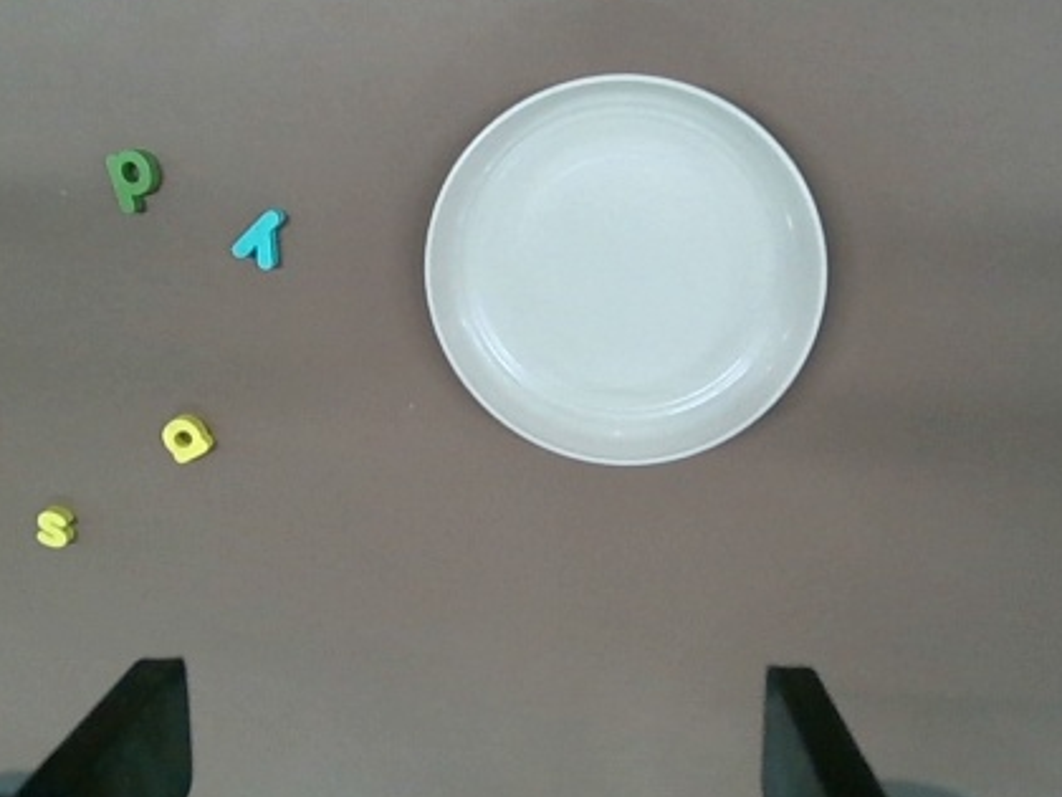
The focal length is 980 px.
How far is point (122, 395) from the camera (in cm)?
57.8
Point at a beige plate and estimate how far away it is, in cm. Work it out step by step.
Pixel: (625, 269)
Edges: (423, 269), (828, 269)
Span in pixels = 828 - 423 = 405 px
True span ≈ 19.9 cm
Distance = focal length * true span / span in pixels = 980 * 19.9 / 405 = 48.2 cm
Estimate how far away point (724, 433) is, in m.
0.504
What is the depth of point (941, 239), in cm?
48.0
